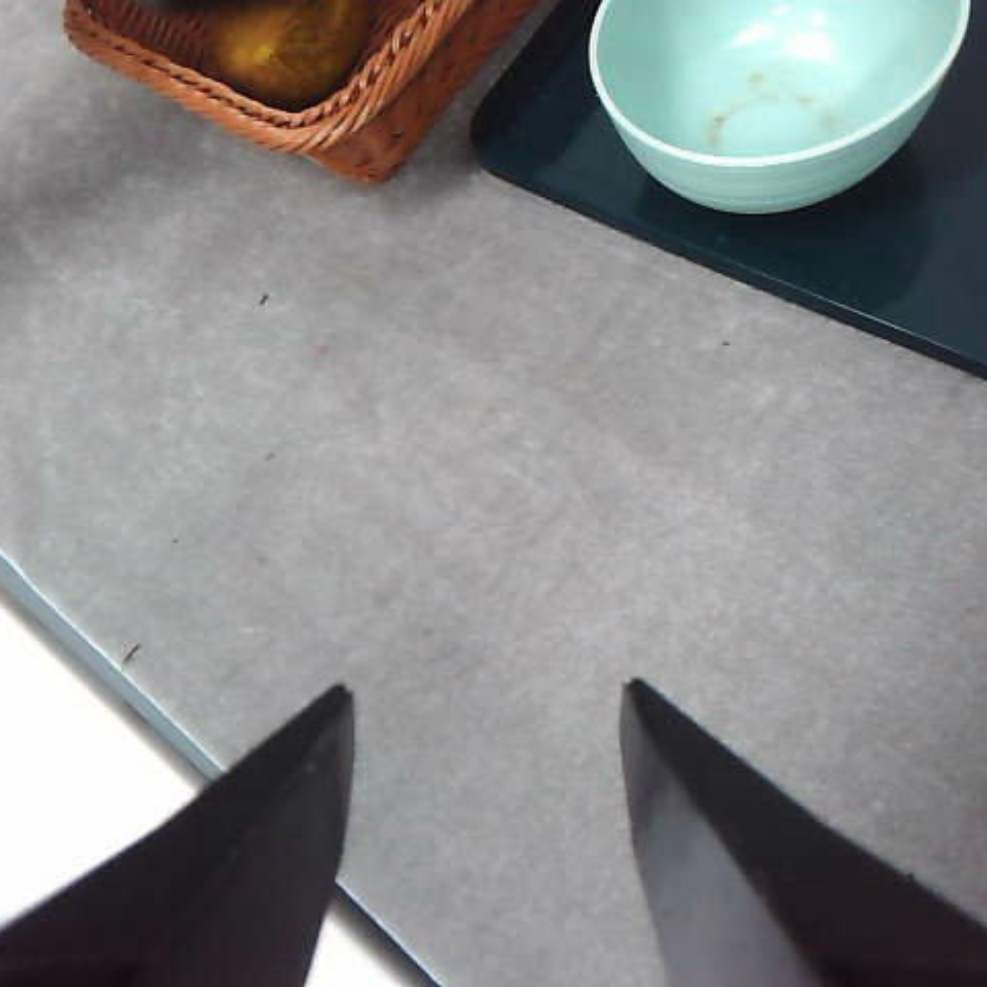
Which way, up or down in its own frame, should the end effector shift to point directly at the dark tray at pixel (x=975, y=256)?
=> Up
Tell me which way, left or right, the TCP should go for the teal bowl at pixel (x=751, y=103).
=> Right
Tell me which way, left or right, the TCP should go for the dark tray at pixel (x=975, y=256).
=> Right
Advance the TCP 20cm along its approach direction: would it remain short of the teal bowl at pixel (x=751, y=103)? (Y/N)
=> Y
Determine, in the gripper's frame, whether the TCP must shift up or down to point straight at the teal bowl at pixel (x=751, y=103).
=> Up
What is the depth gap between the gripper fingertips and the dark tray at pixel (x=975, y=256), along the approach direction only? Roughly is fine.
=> Approximately 22cm
